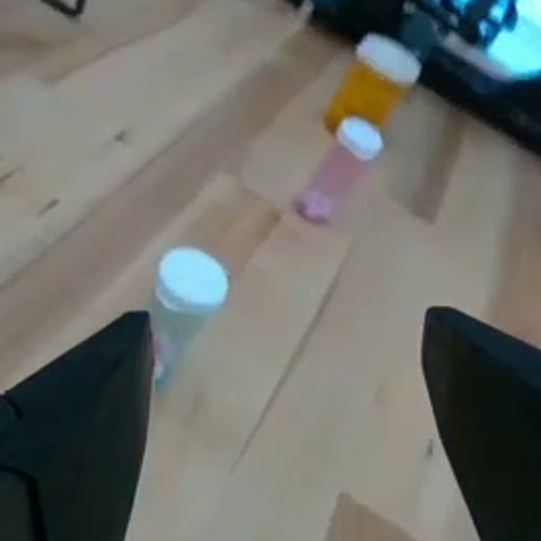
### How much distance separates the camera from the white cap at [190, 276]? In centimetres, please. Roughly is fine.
24 cm

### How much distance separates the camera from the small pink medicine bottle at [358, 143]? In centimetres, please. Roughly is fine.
36 cm

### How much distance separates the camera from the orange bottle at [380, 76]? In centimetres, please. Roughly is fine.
45 cm

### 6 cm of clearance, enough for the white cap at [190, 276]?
yep

